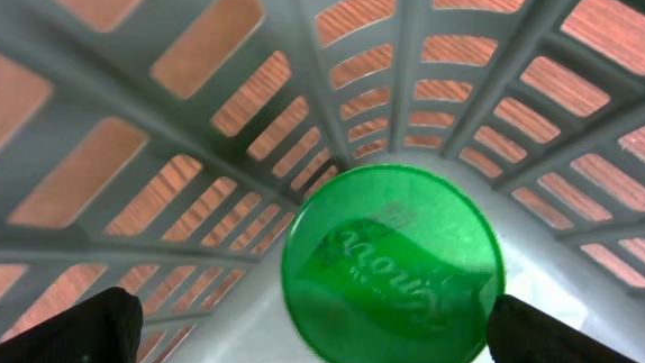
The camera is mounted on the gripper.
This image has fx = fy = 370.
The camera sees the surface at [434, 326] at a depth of 105 mm.
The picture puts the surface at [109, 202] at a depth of 80 mm.
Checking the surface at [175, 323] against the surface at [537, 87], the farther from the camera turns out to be the surface at [175, 323].
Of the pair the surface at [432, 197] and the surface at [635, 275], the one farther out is the surface at [635, 275].
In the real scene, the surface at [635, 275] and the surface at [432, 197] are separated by 103 mm, point to point.
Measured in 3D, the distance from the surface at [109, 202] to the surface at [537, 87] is 118 mm.
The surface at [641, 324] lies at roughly 163 mm from the camera.
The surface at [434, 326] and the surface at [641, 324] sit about 124 mm from each other.
